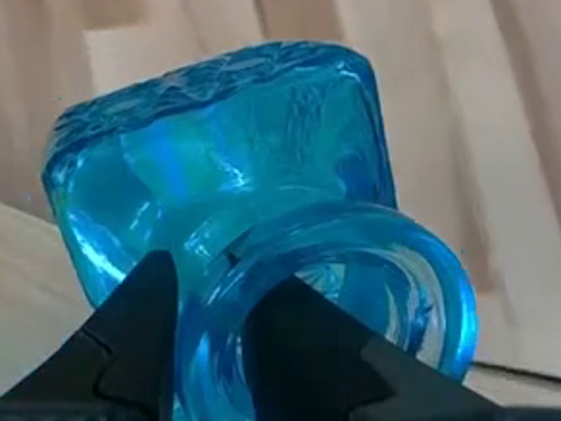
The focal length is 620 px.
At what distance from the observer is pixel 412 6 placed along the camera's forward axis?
34.6cm

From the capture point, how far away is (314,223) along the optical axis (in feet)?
0.33

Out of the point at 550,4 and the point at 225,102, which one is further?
the point at 550,4

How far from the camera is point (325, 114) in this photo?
0.378 feet

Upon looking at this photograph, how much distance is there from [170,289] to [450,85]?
0.948ft

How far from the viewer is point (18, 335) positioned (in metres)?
0.22

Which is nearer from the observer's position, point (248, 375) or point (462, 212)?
point (248, 375)

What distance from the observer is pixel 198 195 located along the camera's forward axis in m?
0.11

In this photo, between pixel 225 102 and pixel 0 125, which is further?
pixel 0 125

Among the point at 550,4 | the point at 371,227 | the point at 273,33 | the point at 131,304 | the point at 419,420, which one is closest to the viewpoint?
the point at 419,420

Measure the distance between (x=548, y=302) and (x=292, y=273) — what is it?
0.924 ft

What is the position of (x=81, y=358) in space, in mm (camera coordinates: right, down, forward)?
(-21, 16, 65)

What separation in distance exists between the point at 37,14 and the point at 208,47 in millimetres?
86

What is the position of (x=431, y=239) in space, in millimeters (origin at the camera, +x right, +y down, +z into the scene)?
(23, 4, 106)

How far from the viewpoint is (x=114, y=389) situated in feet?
0.20

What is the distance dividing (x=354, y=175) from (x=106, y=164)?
0.148ft

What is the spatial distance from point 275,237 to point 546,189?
0.957ft

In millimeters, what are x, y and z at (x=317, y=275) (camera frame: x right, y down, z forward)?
(5, 10, 104)

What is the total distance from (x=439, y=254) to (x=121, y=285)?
0.05m

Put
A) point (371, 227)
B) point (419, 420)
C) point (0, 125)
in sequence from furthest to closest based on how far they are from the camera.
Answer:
point (0, 125) > point (371, 227) > point (419, 420)

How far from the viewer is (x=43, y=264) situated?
0.23 meters

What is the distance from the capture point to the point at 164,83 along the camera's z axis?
12.4 centimetres

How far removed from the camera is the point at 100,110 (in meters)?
0.12
